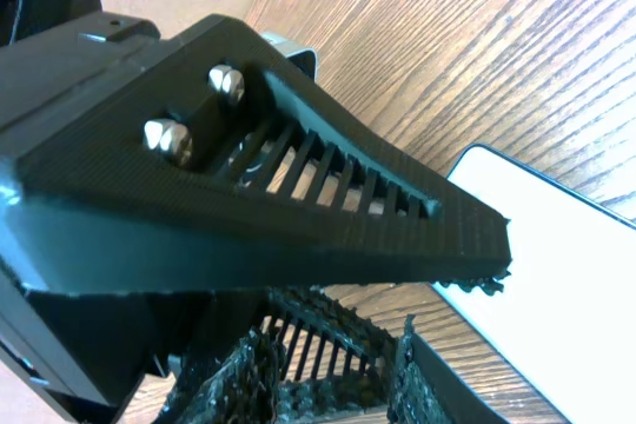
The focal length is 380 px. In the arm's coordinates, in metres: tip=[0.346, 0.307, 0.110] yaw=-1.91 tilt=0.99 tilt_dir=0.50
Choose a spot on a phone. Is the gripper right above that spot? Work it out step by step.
Phone: at (600, 323)
Where the gripper would land: (537, 316)
Error right in the image ≈ 0.025 m
Error up in the image ≈ -0.001 m
Image right, in the arm's axes = (cos(yaw), sin(yaw)) = (cos(-1.91), sin(-1.91)) = (-0.333, -0.943)
Image up, in the arm's axes = (-sin(yaw), cos(yaw)) = (0.943, -0.333)
Move = error right × image right + error up × image up = 0.025 × (-0.333, -0.943) + (-0.001) × (0.943, -0.333) = (-0.009, -0.023) m
Target = tip + move = (0.346, 0.307) + (-0.009, -0.023) = (0.337, 0.284) m
Length of the move = √((-0.009)² + (-0.023)²) = 0.025 m
Lined up (within 0.02 m)? 0.025 ≥ 0.02, so no
